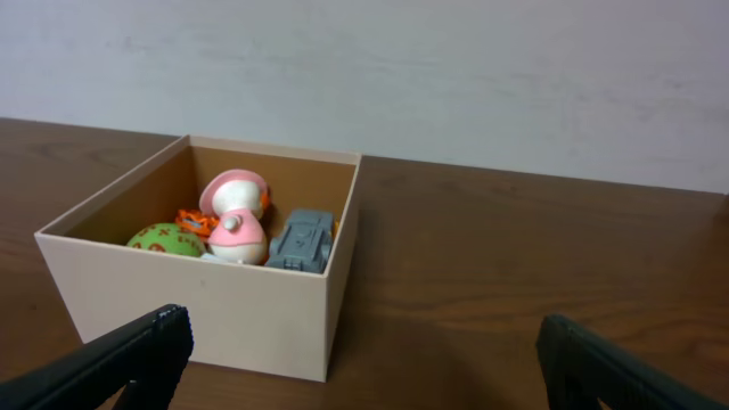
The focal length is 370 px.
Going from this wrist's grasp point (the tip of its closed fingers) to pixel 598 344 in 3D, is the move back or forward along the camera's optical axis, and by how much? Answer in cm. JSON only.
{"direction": "back", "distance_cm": 2.0}

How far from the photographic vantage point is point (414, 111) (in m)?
0.562

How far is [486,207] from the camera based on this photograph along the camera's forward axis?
501 mm

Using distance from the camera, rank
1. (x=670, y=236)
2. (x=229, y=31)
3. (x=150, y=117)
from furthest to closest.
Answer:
(x=150, y=117) → (x=229, y=31) → (x=670, y=236)

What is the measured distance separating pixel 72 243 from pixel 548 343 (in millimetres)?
253

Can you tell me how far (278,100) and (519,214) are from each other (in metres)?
0.393

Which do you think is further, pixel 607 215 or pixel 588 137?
pixel 588 137

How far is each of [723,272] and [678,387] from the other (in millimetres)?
496

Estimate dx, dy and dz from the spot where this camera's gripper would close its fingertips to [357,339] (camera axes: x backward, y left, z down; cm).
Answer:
(-20.6, 0.3, 7.6)

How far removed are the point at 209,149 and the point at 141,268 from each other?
0.610ft

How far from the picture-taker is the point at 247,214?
0.349 m

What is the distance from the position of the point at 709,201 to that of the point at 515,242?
1.229 feet

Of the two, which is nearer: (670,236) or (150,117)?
(670,236)

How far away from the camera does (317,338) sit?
0.239 m

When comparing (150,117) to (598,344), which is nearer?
(598,344)

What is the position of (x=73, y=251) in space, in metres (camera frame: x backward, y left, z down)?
(-0.221, 0.174, 0.029)

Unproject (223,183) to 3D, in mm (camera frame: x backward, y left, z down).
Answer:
(-369, 137, -20)

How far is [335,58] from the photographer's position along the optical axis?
21.02 inches

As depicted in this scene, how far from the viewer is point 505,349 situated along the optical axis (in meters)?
0.302

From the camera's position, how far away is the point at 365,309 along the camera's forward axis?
0.331 metres

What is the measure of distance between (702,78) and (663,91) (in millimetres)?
47

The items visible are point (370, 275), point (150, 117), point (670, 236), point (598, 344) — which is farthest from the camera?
point (150, 117)

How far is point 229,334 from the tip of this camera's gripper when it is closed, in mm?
184

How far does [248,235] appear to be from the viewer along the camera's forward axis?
33.5 centimetres

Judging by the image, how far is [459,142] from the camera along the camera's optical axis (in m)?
0.582

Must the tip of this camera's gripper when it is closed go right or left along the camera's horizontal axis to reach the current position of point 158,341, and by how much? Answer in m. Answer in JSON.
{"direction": "left", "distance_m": 0.046}

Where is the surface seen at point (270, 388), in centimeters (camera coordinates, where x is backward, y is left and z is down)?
(-25.9, 6.4, 13.1)
